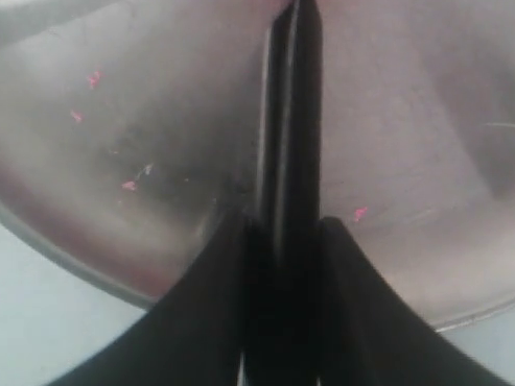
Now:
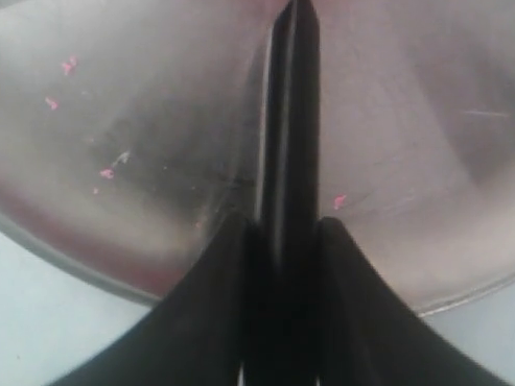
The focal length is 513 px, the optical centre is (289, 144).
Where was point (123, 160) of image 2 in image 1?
[146, 171]
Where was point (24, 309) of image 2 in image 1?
[44, 319]
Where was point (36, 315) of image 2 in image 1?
[56, 326]
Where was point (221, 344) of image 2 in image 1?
on the gripper
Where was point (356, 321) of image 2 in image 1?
on the gripper
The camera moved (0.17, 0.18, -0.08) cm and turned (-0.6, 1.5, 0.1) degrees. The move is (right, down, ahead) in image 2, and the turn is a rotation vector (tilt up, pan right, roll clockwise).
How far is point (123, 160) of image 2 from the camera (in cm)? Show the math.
Match in image 1: (146, 171)
Lens distortion: small
Without the rotation = (146, 171) rotated by (0.6, -1.5, -0.1) degrees = (132, 166)
Disparity in x = 132 - 123 = 9 px, too small to triangulate
Estimated depth ≈ 14.2 cm
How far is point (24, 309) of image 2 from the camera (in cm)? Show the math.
Match in image 1: (44, 319)
Lens distortion: small
Without the rotation = (44, 319) rotated by (0.6, -1.5, -0.1) degrees = (29, 316)
Disparity in y = 316 - 309 = 7 px, too small to triangulate
Estimated depth ≈ 14.2 cm
